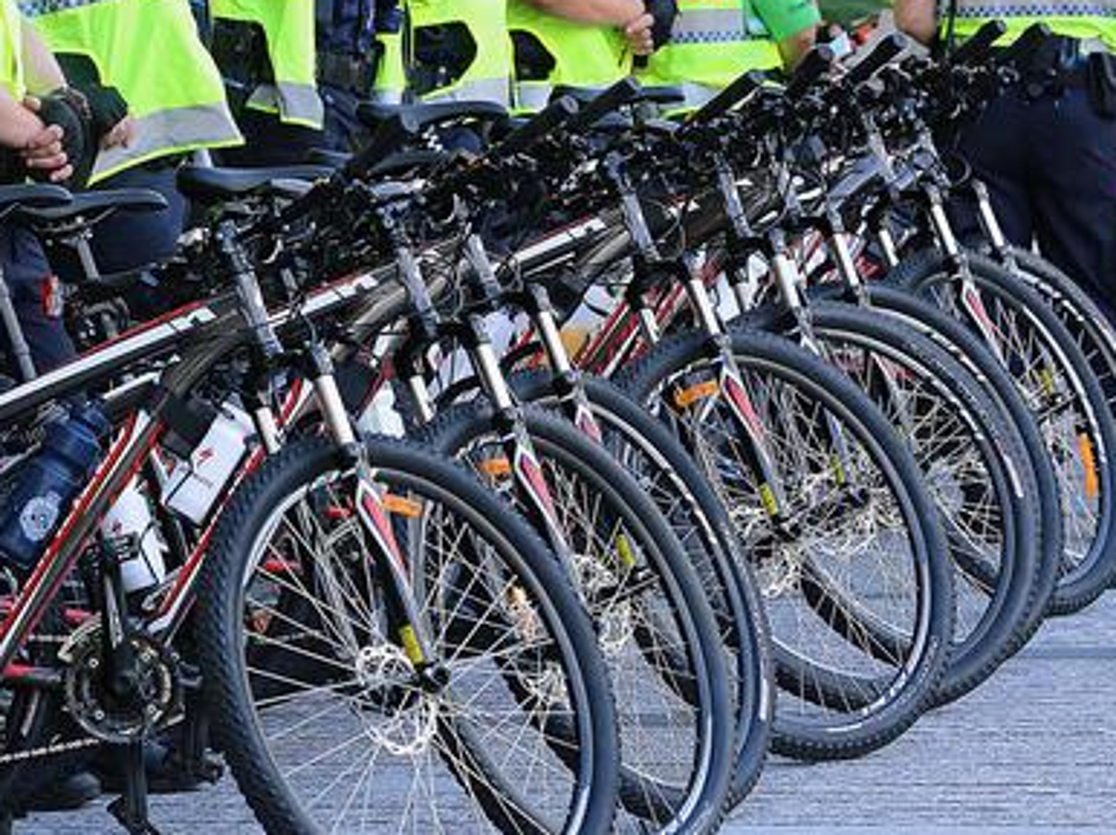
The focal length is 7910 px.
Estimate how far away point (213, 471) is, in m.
11.322
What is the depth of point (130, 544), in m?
11.227
